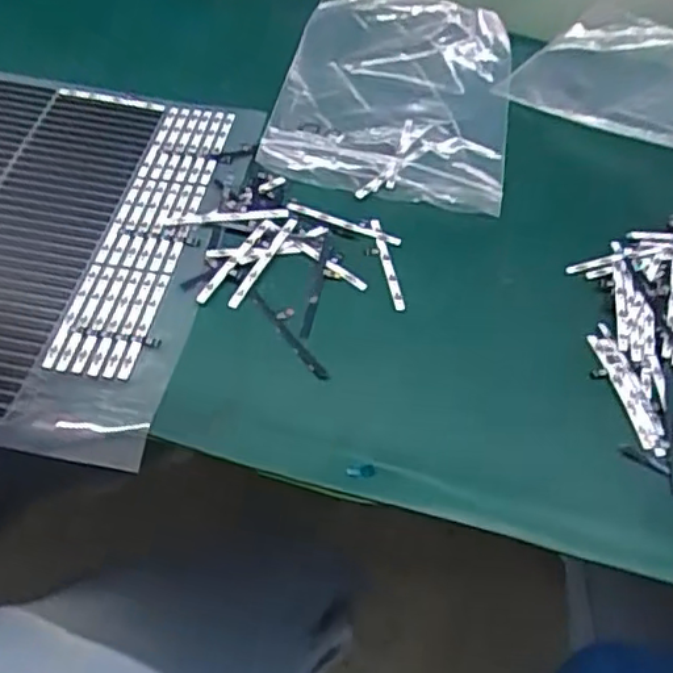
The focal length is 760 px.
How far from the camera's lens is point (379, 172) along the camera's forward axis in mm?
398

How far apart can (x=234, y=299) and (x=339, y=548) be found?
0.683 m

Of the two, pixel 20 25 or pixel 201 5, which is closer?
pixel 201 5

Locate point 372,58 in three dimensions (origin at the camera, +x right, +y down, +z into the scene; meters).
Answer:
(0.022, -0.170, 0.468)

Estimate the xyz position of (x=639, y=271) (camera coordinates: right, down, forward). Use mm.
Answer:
(146, -31, 368)

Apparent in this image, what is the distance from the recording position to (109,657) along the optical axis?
0.425 meters

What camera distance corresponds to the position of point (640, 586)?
0.492 meters

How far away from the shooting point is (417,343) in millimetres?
342

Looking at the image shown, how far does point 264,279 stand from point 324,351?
4.8cm

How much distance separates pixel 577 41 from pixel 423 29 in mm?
110

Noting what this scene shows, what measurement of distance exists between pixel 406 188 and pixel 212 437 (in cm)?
17.7

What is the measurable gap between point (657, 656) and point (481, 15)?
1.359 feet

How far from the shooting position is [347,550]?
958mm

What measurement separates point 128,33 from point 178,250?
1.082 ft

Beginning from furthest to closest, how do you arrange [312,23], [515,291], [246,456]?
[312,23], [515,291], [246,456]

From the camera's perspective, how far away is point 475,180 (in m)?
0.403

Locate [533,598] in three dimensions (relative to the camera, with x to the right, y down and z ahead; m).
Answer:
(0.229, 0.306, 0.889)

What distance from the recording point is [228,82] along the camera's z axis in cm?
57.9

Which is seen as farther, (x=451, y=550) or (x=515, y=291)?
(x=451, y=550)

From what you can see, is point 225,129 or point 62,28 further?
point 62,28

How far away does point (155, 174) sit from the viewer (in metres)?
0.393

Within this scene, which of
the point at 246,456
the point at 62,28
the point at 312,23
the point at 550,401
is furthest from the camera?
the point at 62,28

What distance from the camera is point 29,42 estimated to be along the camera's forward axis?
0.661 meters
